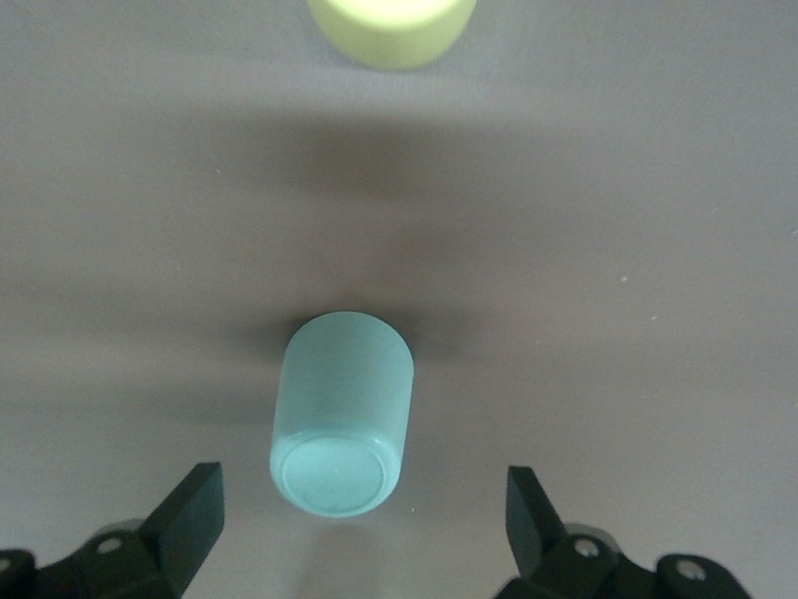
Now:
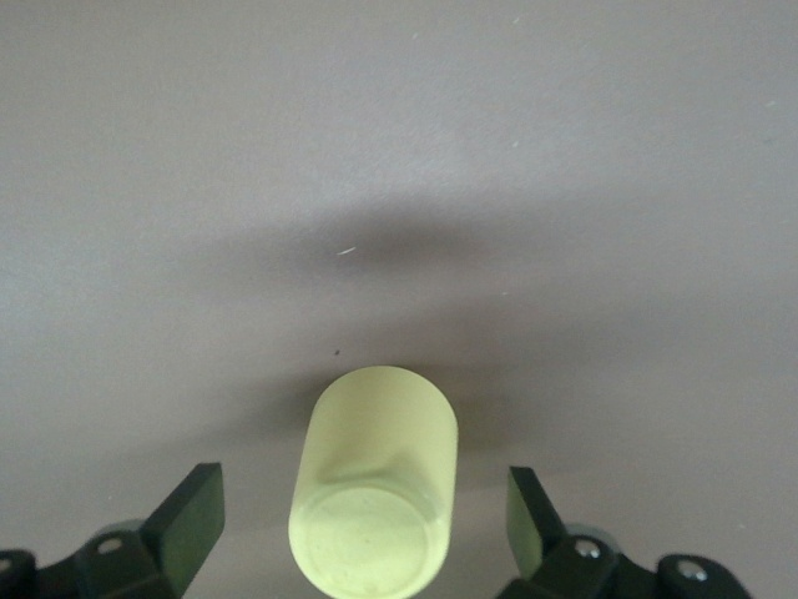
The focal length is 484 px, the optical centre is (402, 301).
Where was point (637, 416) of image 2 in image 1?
[670, 40]
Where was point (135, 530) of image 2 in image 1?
on the gripper
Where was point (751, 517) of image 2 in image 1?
[723, 199]
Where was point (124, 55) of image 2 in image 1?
out of view
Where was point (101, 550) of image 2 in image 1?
on the gripper
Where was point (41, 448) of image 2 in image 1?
out of view
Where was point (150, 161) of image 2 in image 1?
out of view
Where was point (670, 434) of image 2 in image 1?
[692, 76]
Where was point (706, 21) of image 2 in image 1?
out of view
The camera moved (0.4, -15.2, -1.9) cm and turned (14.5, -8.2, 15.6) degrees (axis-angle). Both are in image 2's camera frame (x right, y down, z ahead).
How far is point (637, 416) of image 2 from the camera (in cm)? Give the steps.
Same point in image 1: (670, 40)
Lens distortion: small
With the camera's turn undone = (670, 40) rotated by (-14.5, 8.2, -15.6) degrees = (665, 101)
Shift in y = 101 − 416 = -315 px
Pixels from centre = 101 − 301 = -200 px
Depth = (focal length × move down − pixels from centre × move ahead) / shift = (484 × (-15.2) − (-200) × (-1.9)) / (-315) = (-7356.8 − 380) / (-315) = -7736.8 / (-315) = 24.6 cm
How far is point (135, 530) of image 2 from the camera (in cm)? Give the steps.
Same point in image 1: it moves with the camera, so can't triangulate
Depth by eye ≈ 11.3 cm
